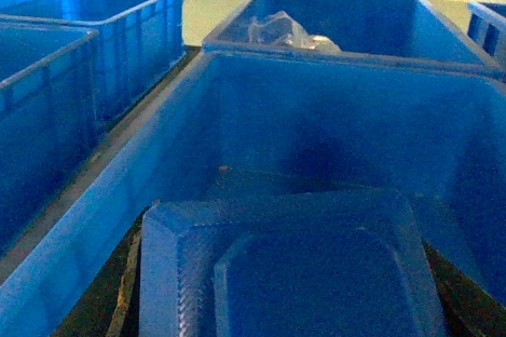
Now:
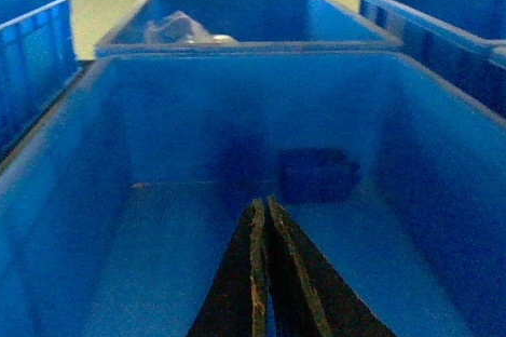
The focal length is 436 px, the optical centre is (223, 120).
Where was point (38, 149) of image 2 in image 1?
[152, 128]
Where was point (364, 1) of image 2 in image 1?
[475, 16]
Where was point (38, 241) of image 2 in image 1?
[143, 201]
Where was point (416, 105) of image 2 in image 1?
[503, 134]
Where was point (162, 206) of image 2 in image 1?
[243, 191]
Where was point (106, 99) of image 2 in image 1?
[208, 90]
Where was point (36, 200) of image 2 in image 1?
[146, 169]
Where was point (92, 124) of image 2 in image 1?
[194, 111]
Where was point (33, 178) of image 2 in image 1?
[147, 152]
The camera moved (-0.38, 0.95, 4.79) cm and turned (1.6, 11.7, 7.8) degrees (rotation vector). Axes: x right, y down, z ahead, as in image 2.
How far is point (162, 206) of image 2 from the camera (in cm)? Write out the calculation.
In image 1: (243, 191)
Lens distortion: small
Corrected for the turn = (243, 191) rotated by (-1.6, -11.7, -7.8) degrees = (164, 207)
Shift in x = 164 − 162 = 2 px, too small to triangulate
Depth ≈ 48.5 cm
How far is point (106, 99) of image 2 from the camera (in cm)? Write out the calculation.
In image 1: (208, 90)
Lens distortion: small
Corrected for the turn = (208, 90) rotated by (-1.6, -11.7, -7.8) degrees = (114, 110)
Shift in y = 110 − 99 = 11 px
Pixels from centre = 110 − 120 = -10 px
Depth = (focal length × move down − pixels from centre × move ahead) / shift = (436 × 0.95 − (-10) × 4.79) / 11 = (414.2 − (-47.9)) / 11 = 462.1 / 11 = 42.0 cm
